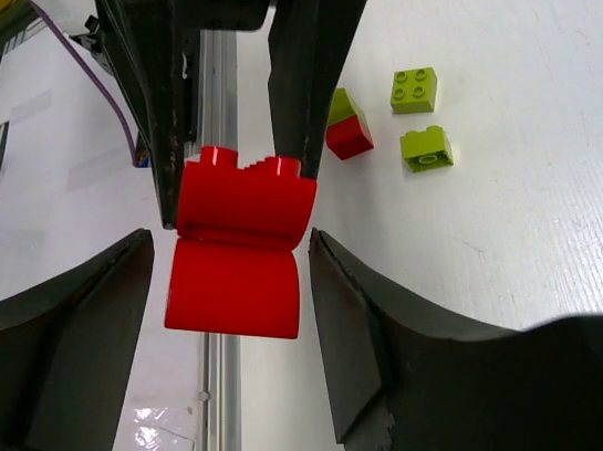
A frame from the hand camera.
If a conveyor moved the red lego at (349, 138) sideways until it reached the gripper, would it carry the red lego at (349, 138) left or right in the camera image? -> left
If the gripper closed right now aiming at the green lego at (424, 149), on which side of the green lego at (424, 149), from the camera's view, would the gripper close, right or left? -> left
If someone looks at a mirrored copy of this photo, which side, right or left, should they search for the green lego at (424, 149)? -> left
